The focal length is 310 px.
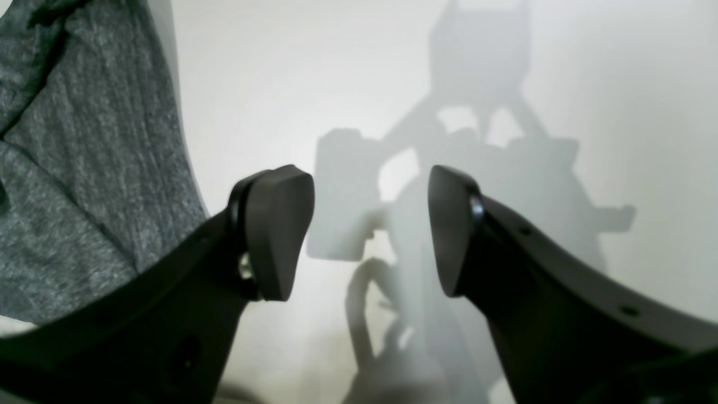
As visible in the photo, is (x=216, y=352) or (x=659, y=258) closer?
(x=216, y=352)

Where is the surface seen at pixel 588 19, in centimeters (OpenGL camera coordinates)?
(10.0, 8.0, -13.2)

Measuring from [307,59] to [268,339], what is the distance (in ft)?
0.489

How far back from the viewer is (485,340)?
0.561ft

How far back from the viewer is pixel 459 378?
17.7 cm

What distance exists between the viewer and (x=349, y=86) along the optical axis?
141mm

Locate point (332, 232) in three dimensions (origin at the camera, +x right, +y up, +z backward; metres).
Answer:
(-0.014, -0.015, -0.157)

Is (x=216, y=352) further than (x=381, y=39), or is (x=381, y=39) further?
(x=381, y=39)

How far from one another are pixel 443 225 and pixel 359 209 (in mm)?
65

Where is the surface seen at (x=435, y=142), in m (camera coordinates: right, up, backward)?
(0.036, 0.028, -0.146)

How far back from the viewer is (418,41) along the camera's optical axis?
0.136m

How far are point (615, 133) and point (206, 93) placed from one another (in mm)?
193

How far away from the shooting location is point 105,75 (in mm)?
147

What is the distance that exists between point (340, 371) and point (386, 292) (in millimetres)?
57

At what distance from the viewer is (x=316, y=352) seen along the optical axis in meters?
0.175

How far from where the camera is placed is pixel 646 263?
161 mm

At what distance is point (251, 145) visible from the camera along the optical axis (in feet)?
0.480

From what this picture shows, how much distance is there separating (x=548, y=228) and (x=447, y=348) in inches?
3.33

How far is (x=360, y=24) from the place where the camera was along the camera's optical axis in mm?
134
